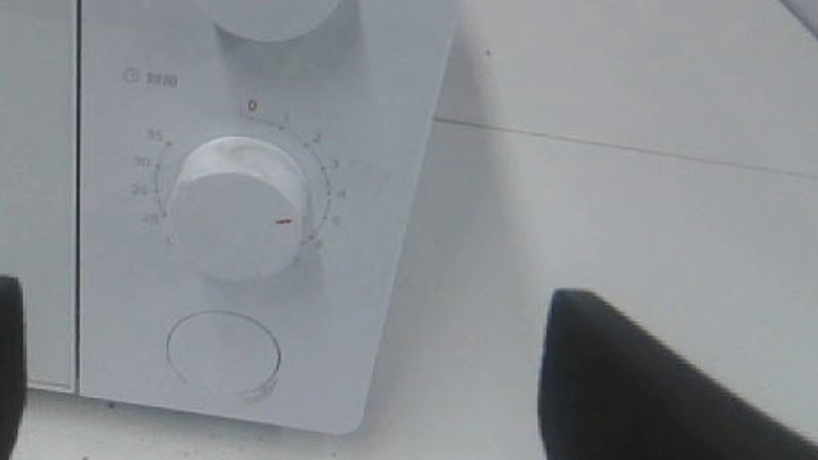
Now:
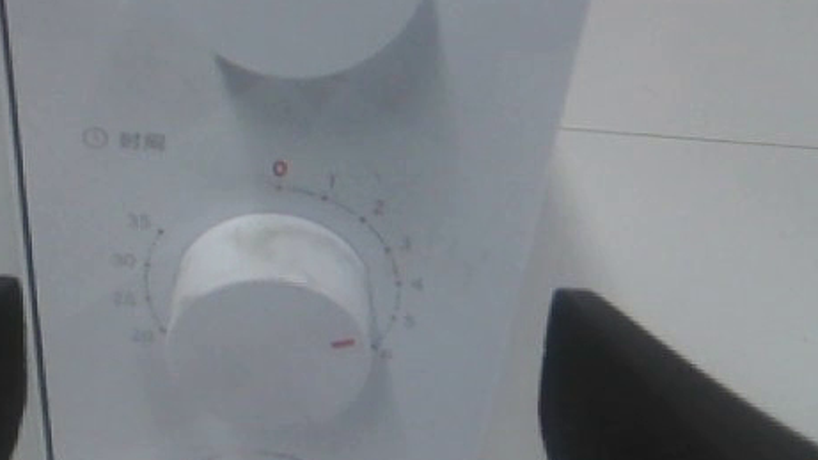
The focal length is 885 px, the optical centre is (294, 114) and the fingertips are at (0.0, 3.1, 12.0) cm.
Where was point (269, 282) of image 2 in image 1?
[237, 174]
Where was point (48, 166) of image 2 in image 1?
[98, 93]
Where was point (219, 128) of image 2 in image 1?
[213, 75]
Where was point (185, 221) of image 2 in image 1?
[186, 137]
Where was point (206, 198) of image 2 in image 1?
[201, 122]
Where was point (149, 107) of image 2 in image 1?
[168, 57]
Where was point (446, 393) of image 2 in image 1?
[360, 276]
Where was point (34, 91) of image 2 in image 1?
[94, 42]
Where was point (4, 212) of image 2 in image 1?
[65, 124]
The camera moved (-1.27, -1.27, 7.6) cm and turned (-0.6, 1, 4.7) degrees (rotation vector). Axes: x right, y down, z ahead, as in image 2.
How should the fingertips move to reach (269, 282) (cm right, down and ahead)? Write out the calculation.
Same point in image 1: (237, 174)
Lens distortion: small
Corrected for the turn = (237, 174) rotated by (0.6, -1, -4.7) degrees = (226, 170)
Parallax in y = 170 - 282 = -112 px
Pixels from centre = 170 - 114 = 56 px
Depth = (focal length × move down - pixels from centre × move ahead) / parallax = (885 × (-1.27) - 56 × 7.6) / (-112) = (-1123.95 - 425.6) / (-112) = -1549.55 / (-112) = 13.8 cm
Right of the camera = (x - centre x) × depth / focal length = (269 - 294) × 13.8 / 885 = -0.4 cm
Down from the camera = (y - centre y) × depth / focal length = (282 - 114) × 13.8 / 885 = 2.6 cm
From the fingertips = (right, down, depth) - fingertips = (-0.4, 2.6, 13.8) - (0.0, 3.1, 12.0) = (-0.4, -0.5, 1.8) cm
Between the fingers? no
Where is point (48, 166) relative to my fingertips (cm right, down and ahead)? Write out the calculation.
Same point in image 1: (98, 93)
Lens distortion: small
Corrected for the turn = (98, 93) rotated by (0.6, -1, -4.7) degrees = (80, 100)
Parallax in y = 100 - 166 = -66 px
Pixels from centre = 100 - 114 = -14 px
Depth = (focal length × move down - pixels from centre × move ahead) / parallax = (885 × (-1.27) - (-14) × 7.6) / (-66) = (-1123.95 - (-106.4)) / (-66) = -1017.55 / (-66) = 15.4 cm
Right of the camera = (x - centre x) × depth / focal length = (48 - 294) × 15.4 / 885 = -4.3 cm
Down from the camera = (y - centre y) × depth / focal length = (166 - 114) × 15.4 / 885 = 0.9 cm
From the fingertips = (right, down, depth) - fingertips = (-4.3, 0.9, 15.4) - (0.0, 3.1, 12.0) = (-4.3, -2.2, 3.4) cm
Between the fingers? no
